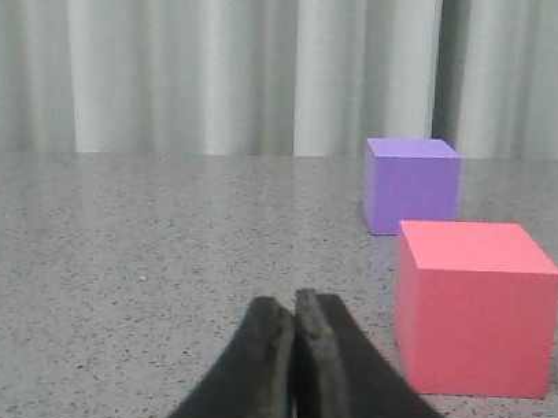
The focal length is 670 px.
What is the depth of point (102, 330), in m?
0.345
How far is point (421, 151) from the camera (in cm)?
48.7
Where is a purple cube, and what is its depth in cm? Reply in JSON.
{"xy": [410, 173], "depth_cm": 47.5}
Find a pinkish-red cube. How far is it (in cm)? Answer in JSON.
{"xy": [477, 285], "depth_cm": 28.2}
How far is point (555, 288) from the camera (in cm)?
28.1
